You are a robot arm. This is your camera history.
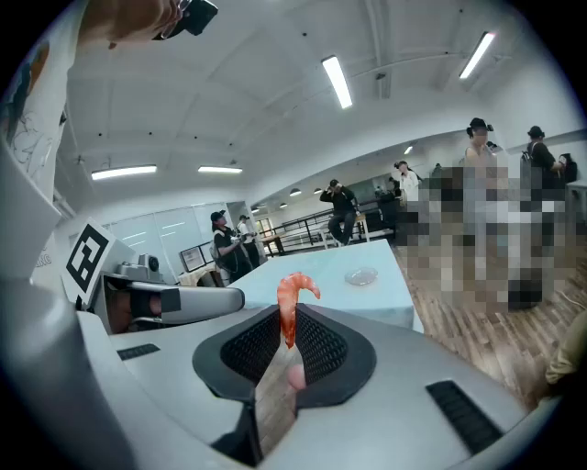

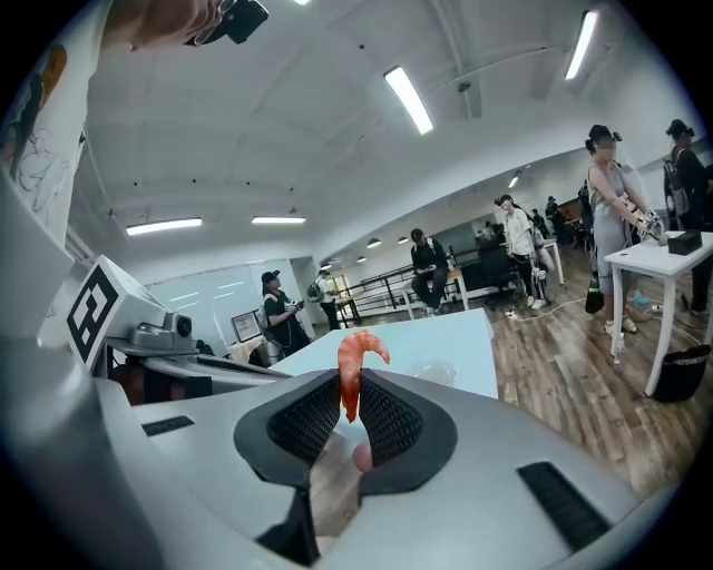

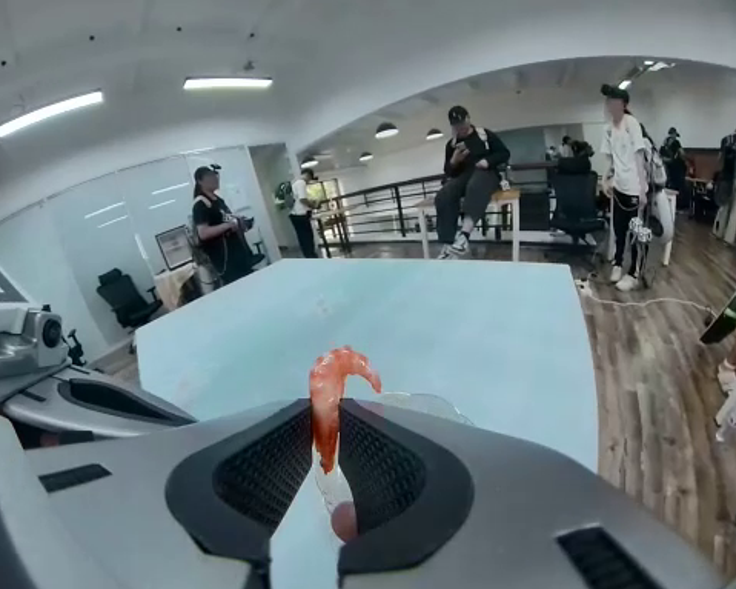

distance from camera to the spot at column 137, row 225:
2.0 m
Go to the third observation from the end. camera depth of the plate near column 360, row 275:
0.6 m
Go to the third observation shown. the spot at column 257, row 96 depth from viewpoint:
2.7 m
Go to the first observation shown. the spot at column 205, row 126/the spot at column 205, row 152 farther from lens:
the spot at column 205, row 152
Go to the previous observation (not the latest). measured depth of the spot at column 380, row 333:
1.0 m
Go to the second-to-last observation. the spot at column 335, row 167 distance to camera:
2.9 m
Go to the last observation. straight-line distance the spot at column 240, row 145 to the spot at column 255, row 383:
3.8 m
